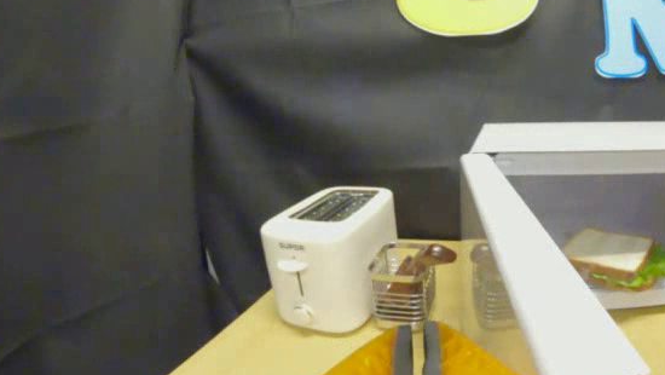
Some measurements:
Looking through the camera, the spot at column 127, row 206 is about 761 millimetres away.
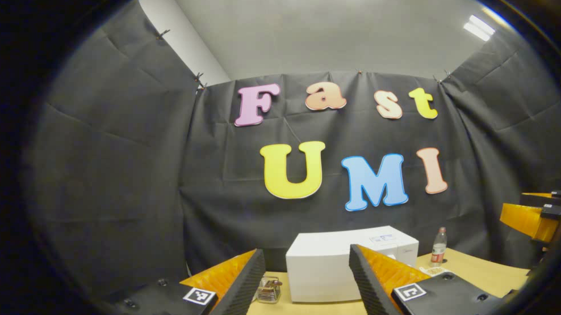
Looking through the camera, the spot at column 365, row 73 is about 1162 millimetres away.
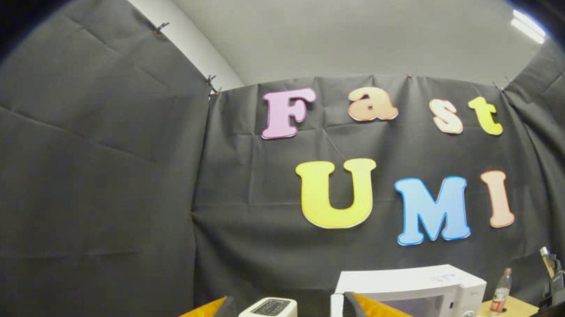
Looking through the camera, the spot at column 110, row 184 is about 636 millimetres away.
